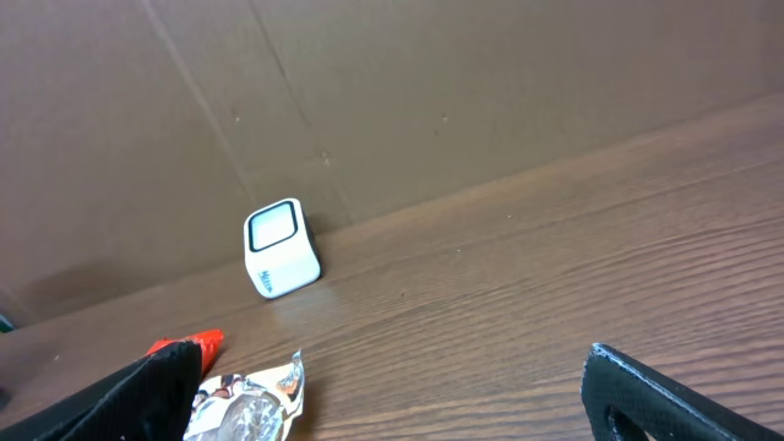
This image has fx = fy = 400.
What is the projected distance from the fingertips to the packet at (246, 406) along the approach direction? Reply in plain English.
Depth-wise, along the approach, the packet at (246, 406) lies in front of the fingers by 156 millimetres.

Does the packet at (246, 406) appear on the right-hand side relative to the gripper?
Nope

